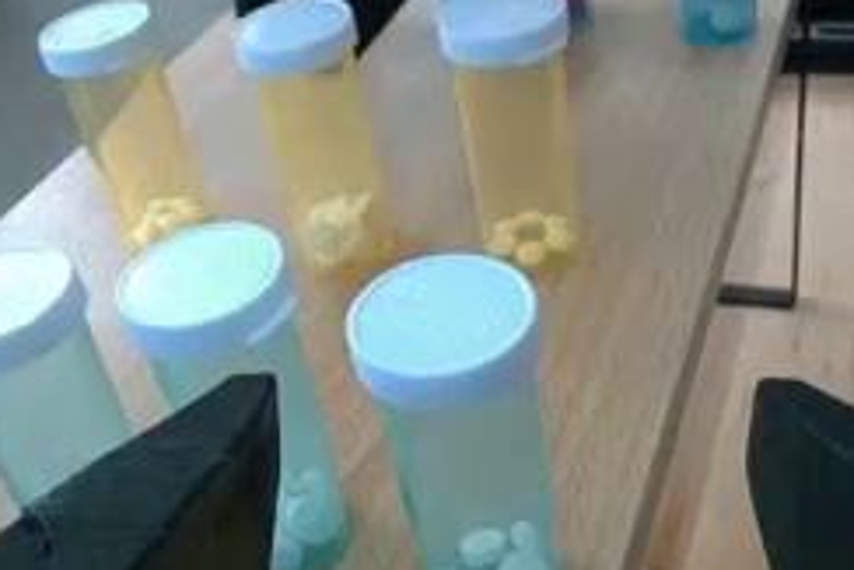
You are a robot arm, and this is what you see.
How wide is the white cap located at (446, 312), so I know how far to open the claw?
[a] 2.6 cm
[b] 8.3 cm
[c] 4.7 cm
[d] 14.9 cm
a
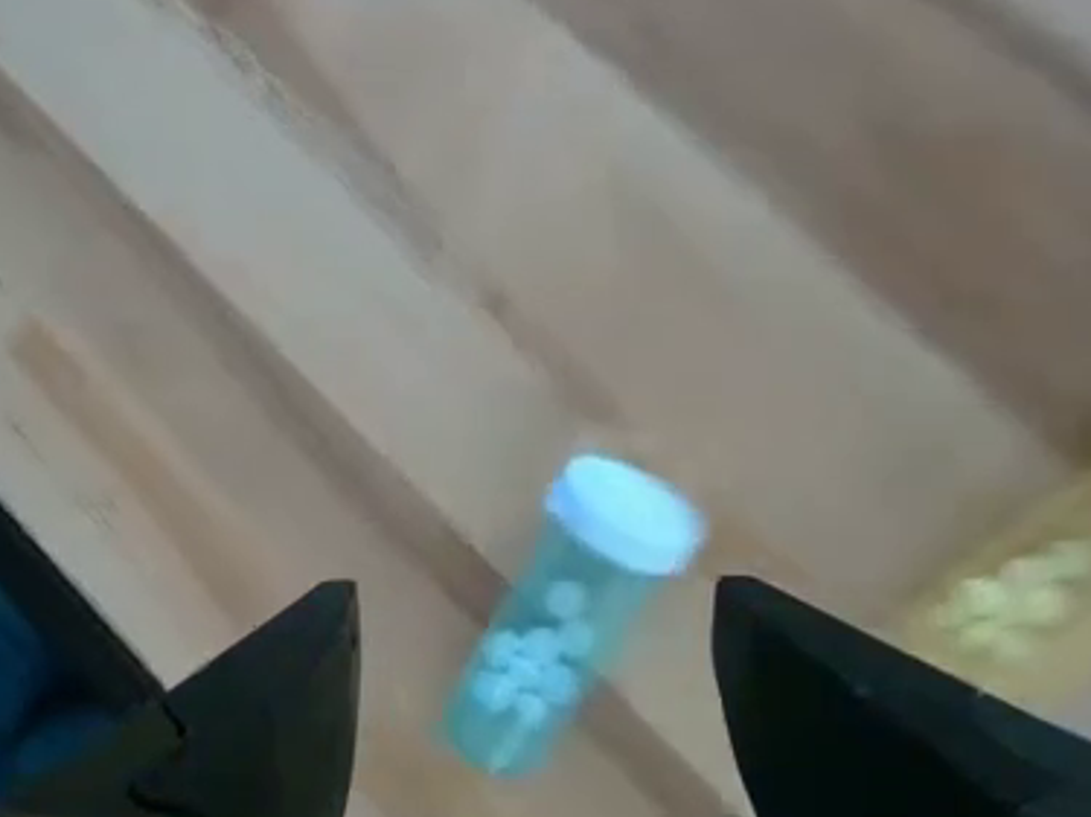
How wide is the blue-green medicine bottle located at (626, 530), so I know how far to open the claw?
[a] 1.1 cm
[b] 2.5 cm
b
